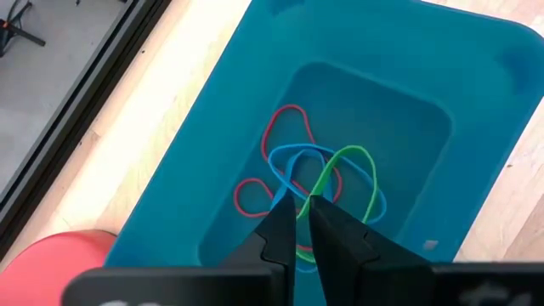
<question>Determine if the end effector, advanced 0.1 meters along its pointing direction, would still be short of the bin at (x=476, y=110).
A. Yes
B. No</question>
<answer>B. No</answer>
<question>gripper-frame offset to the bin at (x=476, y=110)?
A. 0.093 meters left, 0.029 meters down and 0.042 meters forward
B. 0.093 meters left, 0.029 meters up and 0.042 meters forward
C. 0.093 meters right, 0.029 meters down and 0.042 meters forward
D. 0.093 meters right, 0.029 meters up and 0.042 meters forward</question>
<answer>D. 0.093 meters right, 0.029 meters up and 0.042 meters forward</answer>
